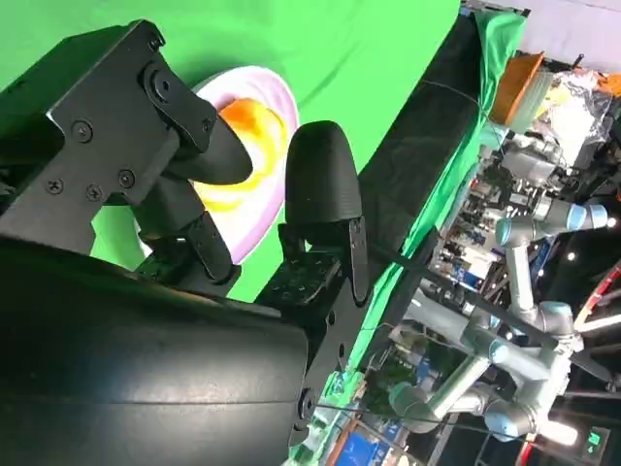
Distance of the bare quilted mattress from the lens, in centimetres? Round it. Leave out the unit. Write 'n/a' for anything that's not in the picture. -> n/a
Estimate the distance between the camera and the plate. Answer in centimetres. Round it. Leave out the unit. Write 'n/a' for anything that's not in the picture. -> 30
